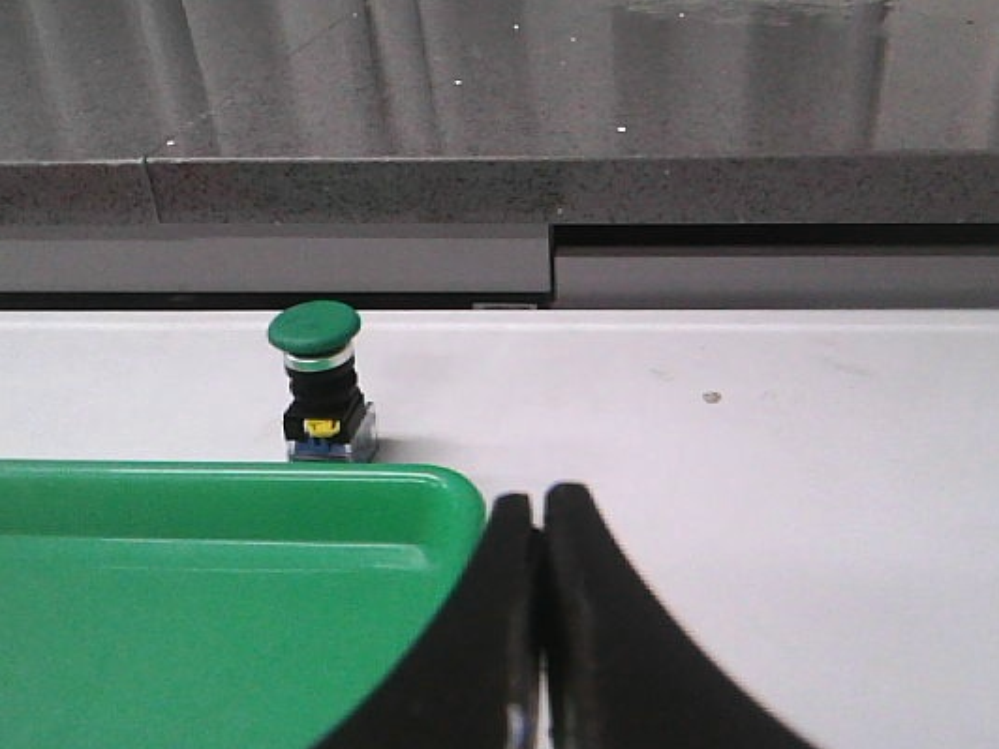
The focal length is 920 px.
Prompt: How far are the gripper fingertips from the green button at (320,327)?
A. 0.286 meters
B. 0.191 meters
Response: A

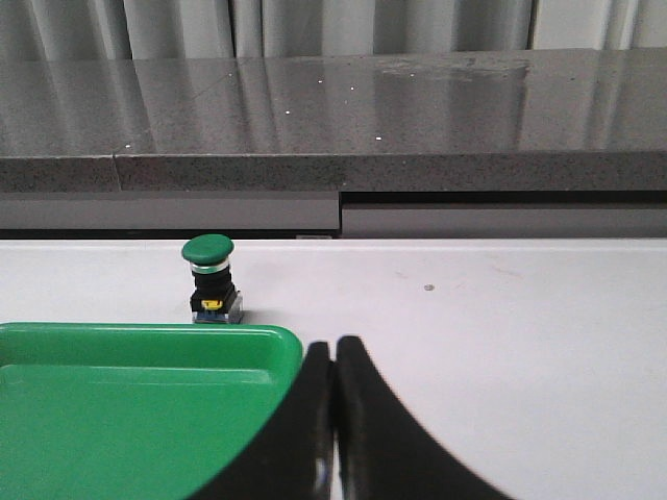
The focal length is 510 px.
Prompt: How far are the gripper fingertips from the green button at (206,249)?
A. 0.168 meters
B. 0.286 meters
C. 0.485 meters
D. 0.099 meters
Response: B

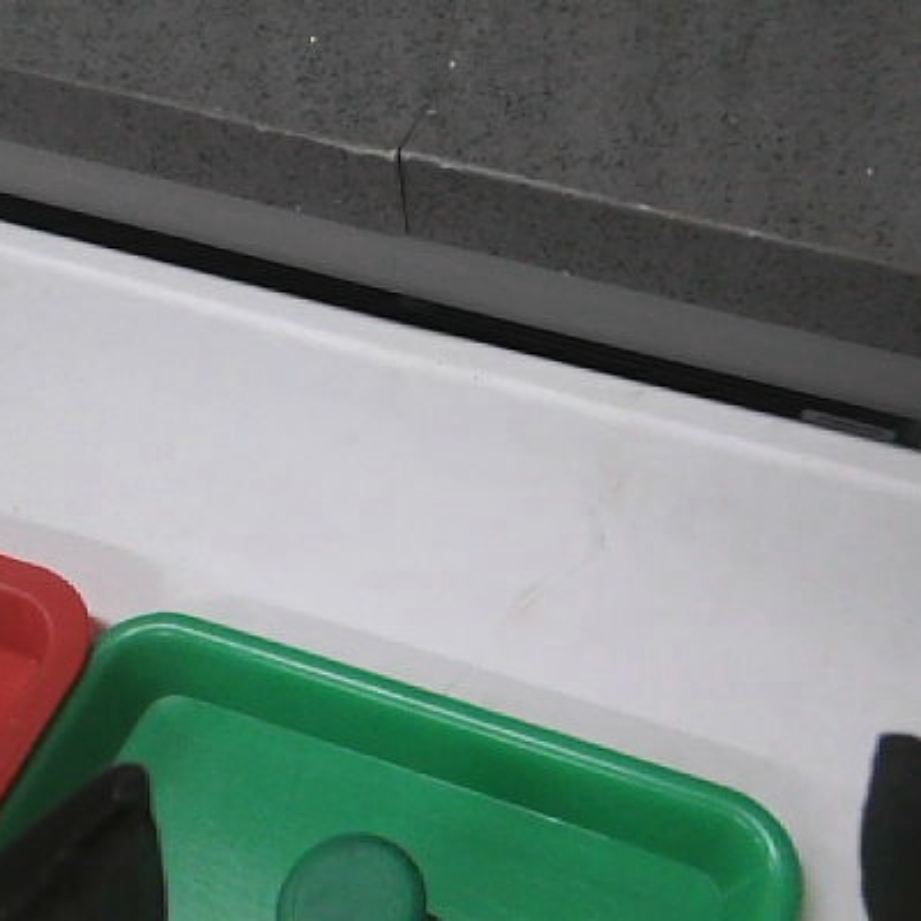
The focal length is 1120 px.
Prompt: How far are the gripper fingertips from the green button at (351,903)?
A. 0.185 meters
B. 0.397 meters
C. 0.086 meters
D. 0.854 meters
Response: A

